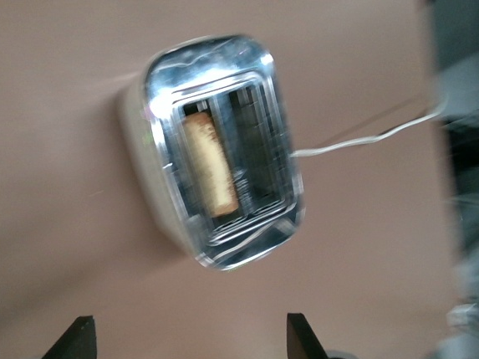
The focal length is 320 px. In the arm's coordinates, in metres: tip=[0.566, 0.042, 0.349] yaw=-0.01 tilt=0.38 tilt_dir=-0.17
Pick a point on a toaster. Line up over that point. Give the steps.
Toaster: at (203, 115)
Spot straight below the gripper: (118, 204)
Gap right in the picture ≈ 0.075 m
Gap up in the picture ≈ 0.118 m
Picture right, in the arm's axes = (cos(yaw), sin(yaw)) = (cos(-0.01), sin(-0.01)) = (1.000, -0.010)
Picture up, in the arm's axes = (-sin(yaw), cos(yaw)) = (0.010, 1.000)
Move = gap right × picture right + gap up × picture up = 0.075 × (1.000, -0.010) + 0.118 × (0.010, 1.000) = (0.076, 0.117) m
New position = tip + move = (0.566, 0.042) + (0.076, 0.117) = (0.642, 0.159) m
Length of the move = √(0.076² + 0.117²) = 0.140 m
Lined up to begin with (within 0.02 m)? 0.140 ≥ 0.02, so no
